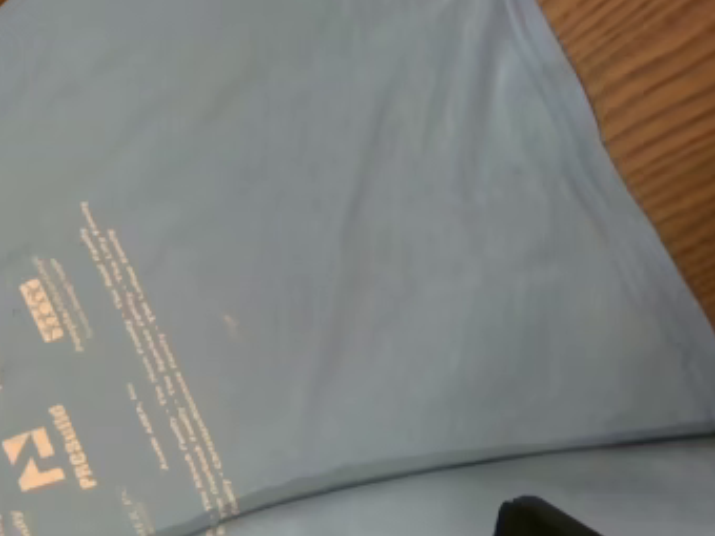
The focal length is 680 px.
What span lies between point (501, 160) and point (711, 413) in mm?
136

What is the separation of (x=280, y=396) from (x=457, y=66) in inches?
7.29

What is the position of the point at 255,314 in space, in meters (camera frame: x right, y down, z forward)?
(-0.055, 0.025, 0.362)

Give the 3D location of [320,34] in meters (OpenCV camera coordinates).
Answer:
(-0.019, -0.114, 0.336)

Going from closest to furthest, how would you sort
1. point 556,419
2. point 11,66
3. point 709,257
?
point 709,257 < point 556,419 < point 11,66

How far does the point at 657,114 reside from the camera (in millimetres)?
304

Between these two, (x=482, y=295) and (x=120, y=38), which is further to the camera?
(x=120, y=38)

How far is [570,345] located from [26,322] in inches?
12.37

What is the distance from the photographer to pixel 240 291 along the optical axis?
1.190ft

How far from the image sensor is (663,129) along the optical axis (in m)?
0.303

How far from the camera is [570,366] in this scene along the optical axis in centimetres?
32.3

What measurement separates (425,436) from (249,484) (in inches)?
4.12

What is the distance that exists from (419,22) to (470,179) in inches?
2.98

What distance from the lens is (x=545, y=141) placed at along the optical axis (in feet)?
1.032

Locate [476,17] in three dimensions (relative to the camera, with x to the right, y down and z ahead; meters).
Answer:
(0.051, -0.110, 0.316)

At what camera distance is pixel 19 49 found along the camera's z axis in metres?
0.383

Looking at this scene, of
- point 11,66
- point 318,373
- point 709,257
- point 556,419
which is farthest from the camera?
point 11,66

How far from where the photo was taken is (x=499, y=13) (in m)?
0.313

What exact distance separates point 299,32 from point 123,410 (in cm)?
23.7

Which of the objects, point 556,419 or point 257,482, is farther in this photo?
point 257,482

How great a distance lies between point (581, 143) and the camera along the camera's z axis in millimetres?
311

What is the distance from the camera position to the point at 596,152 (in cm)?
31.0

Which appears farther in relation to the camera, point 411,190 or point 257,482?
point 257,482
